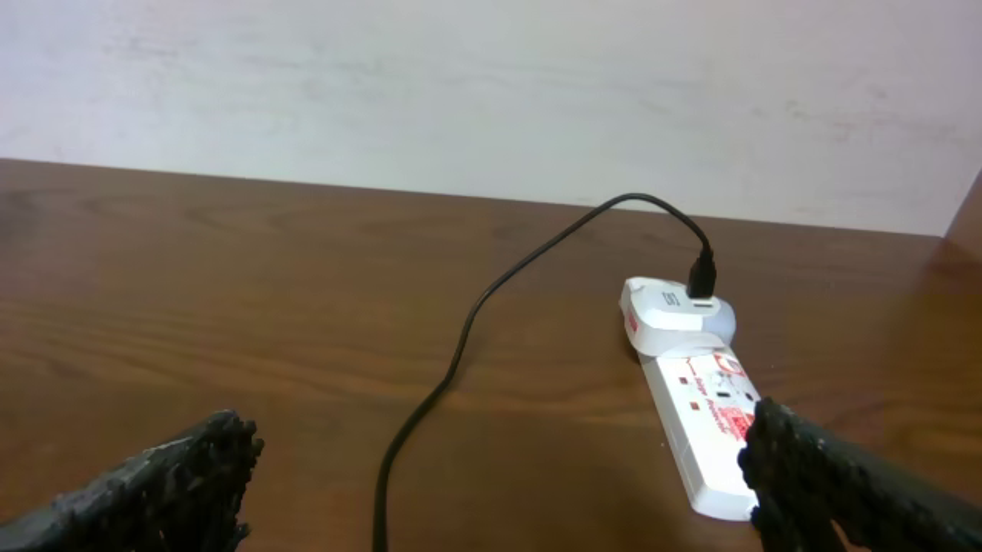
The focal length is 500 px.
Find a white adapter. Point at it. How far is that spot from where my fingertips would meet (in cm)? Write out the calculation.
Where the fingertips would meet: at (485, 456), depth ≈ 9.5 cm
White adapter: at (680, 328), depth ≈ 32.4 cm
Ahead = object depth − fingertip depth = 32.4 − 9.5 = 22.9 cm
Right of the fingertips ≈ 12.7 cm
Down from the fingertips ≈ 0.1 cm
Total distance = √(ahead² + right² + down²) = √(22.9² + 12.7² + 0.1²) = 26.2 cm
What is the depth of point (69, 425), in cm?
28.8
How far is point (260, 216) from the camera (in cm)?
53.3
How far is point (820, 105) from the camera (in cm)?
55.0
